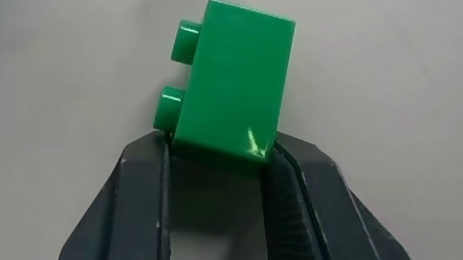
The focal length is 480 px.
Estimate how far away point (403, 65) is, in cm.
11.2
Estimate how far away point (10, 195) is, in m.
0.109
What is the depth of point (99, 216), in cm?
7.1
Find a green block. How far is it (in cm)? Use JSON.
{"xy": [232, 84], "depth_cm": 9.0}
